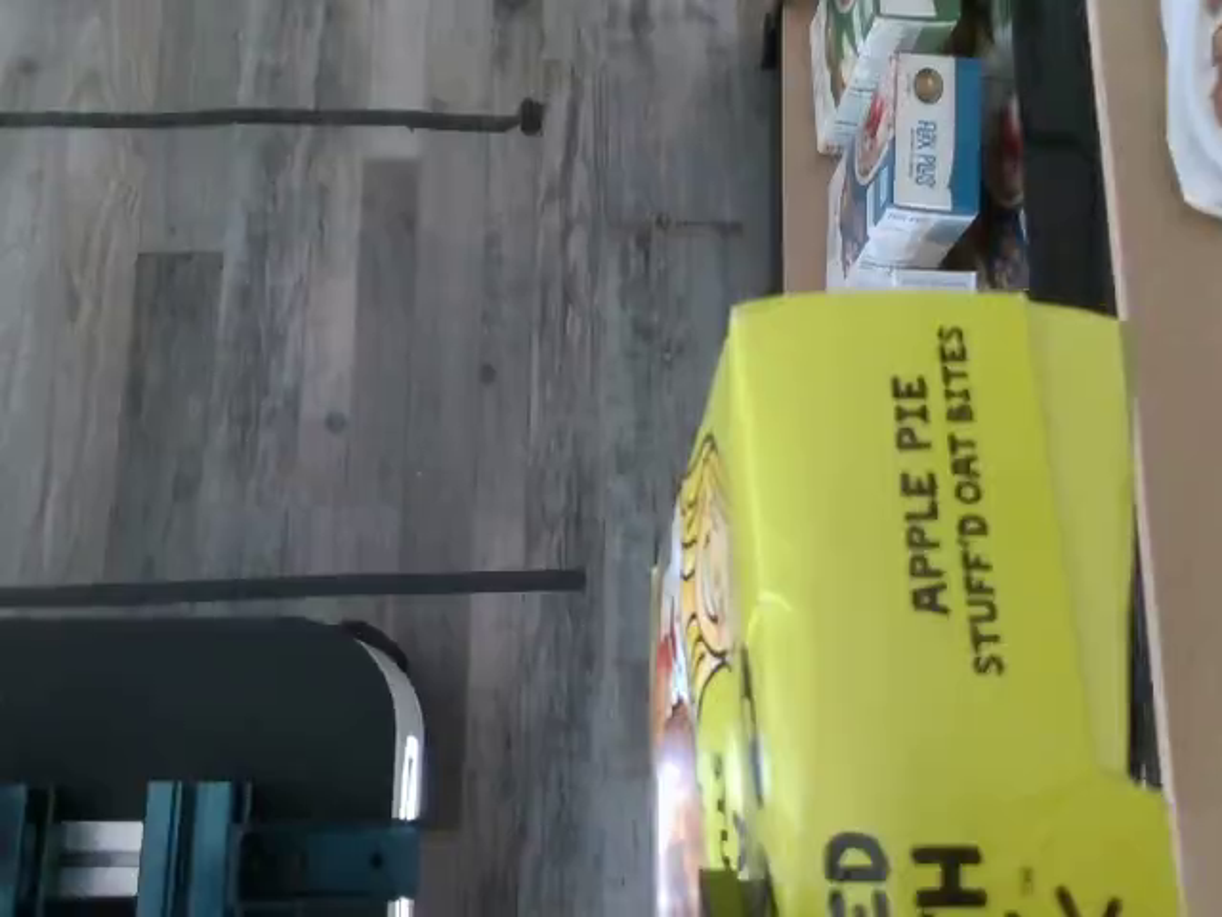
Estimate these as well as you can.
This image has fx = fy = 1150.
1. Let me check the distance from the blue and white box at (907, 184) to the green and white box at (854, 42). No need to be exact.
I'd say 6 inches.
